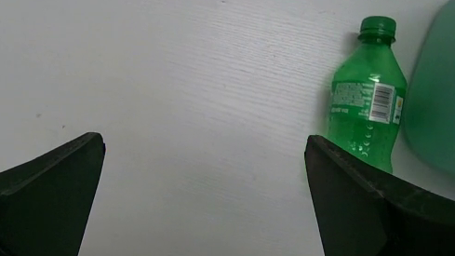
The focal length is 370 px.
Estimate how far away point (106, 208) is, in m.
0.356
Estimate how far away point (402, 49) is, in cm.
35.6
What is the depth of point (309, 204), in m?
0.348
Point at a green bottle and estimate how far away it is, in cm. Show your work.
Location: (368, 83)
Edges: (331, 84), (403, 97)
Size in the image = √((403 − 331)² + (97 − 84)²) = 73 px
Actual size ≈ 5.9 cm
Depth = focal length × actual size ÷ size in the image = 370 × 5.9 ÷ 73 = 29.9 cm
